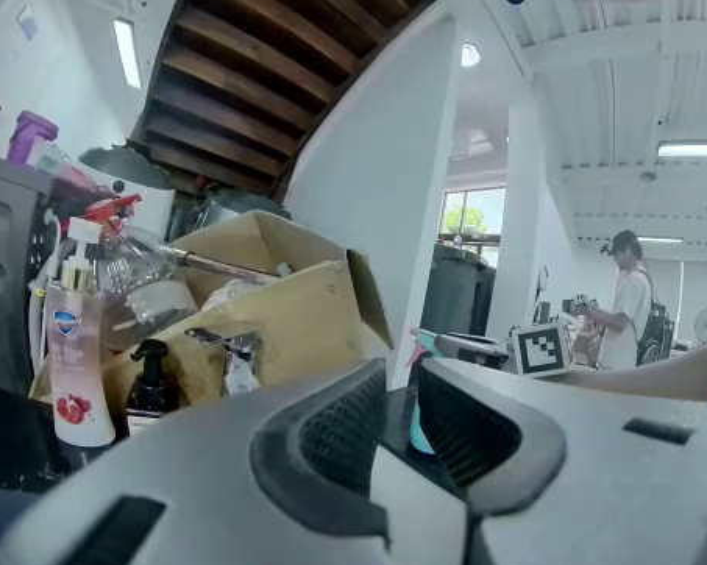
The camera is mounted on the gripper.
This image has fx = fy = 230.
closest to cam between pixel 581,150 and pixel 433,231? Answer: Looks like pixel 433,231.
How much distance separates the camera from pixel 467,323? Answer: Roughly 1.279 m.
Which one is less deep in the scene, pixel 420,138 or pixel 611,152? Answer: Pixel 420,138 sits closer.
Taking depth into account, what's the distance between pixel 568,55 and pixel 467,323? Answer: About 1.873 m, straight-line.
